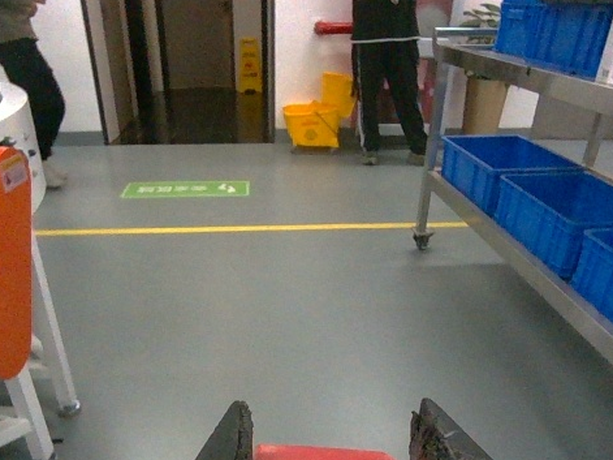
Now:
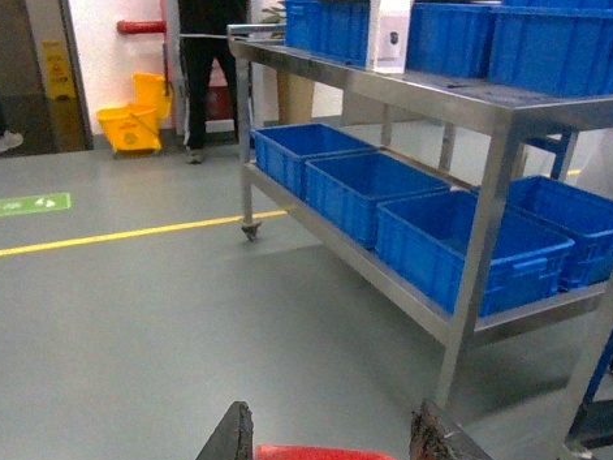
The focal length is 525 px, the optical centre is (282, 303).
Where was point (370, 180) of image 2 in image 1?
[571, 202]
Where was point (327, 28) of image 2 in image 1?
[551, 33]
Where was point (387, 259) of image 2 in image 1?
[585, 292]
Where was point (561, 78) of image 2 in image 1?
out of view
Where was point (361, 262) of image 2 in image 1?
[552, 291]
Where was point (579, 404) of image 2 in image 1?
out of view
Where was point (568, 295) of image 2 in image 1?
out of view
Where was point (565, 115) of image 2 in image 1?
out of view
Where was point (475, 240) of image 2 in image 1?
out of view
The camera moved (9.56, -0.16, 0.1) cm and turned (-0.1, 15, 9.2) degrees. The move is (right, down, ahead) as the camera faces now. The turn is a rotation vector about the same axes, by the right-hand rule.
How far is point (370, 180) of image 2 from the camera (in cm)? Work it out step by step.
Same point in image 1: (571, 202)
Lens distortion: small
With the camera's turn undone = (571, 202) rotated by (0.1, -15, -9.2) degrees = (395, 180)
Parallax in x = 395 − 370 = 25 px
Pixels from centre = 395 − 282 = 113 px
Depth = (focal length × move right − pixels from centre × move ahead) / parallax = (525 × 9.56 − 113 × 0.1) / 25 = (5019 − 11.3) / 25 = 5007.7 / 25 = 200.3 cm
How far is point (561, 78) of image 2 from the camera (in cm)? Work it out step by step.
Same point in image 1: out of view, so can't triangulate
Depth by eye ≈ 116.3 cm
